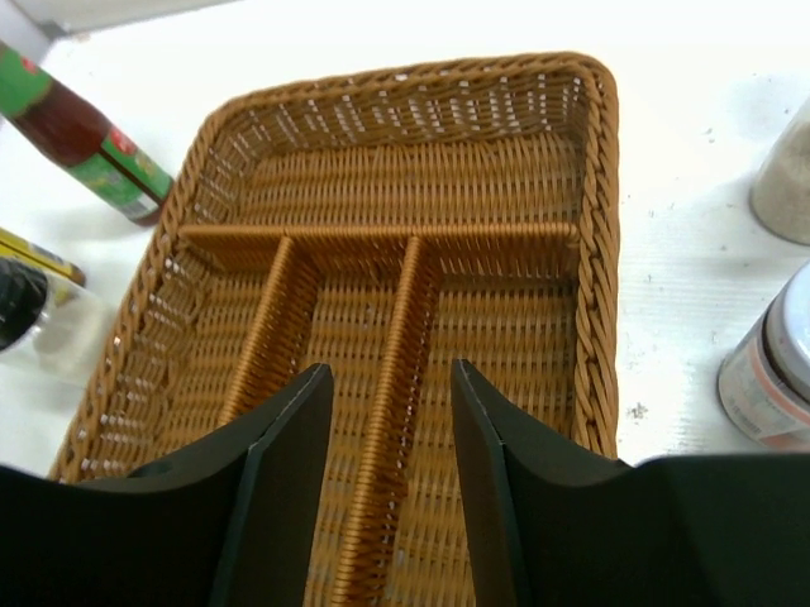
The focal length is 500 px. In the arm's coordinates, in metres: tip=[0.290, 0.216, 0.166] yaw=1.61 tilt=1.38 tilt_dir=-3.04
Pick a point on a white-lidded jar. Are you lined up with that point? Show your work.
White-lidded jar: at (763, 382)
Where the gripper would land if lowered vertically: (480, 462)
Error right in the picture: about 0.125 m
Error up in the picture: about 0.011 m
Picture right, in the arm's axes = (cos(yaw), sin(yaw)) = (cos(1.61), sin(1.61)) = (-0.039, 0.999)
Picture up, in the arm's axes = (-sin(yaw), cos(yaw)) = (-0.999, -0.039)
Move = error right * picture right + error up * picture up = 0.125 * (-0.039, 0.999) + 0.011 * (-0.999, -0.039) = (-0.016, 0.124) m
Target = tip + move = (0.290, 0.216) + (-0.016, 0.124) = (0.274, 0.340) m
Length of the move = sqrt((-0.016)^2 + 0.124^2) = 0.125 m
Lined up (within 0.02 m)? 0.125 >= 0.02, so no
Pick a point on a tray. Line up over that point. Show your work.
Tray: at (349, 214)
Where the gripper would land if lowered vertically: (480, 462)
Error right in the picture: about -0.078 m
Error up in the picture: about 0.179 m
Picture right, in the arm's axes = (cos(yaw), sin(yaw)) = (cos(1.61), sin(1.61)) = (-0.039, 0.999)
Picture up, in the arm's axes = (-sin(yaw), cos(yaw)) = (-0.999, -0.039)
Move = error right * picture right + error up * picture up = -0.078 * (-0.039, 0.999) + 0.179 * (-0.999, -0.039) = (-0.176, -0.085) m
Target = tip + move = (0.290, 0.216) + (-0.176, -0.085) = (0.114, 0.131) m
Length of the move = sqrt((-0.176)^2 + (-0.085)^2) = 0.195 m
Lined up before moving (within 0.02 m)? 0.195 >= 0.02, so no
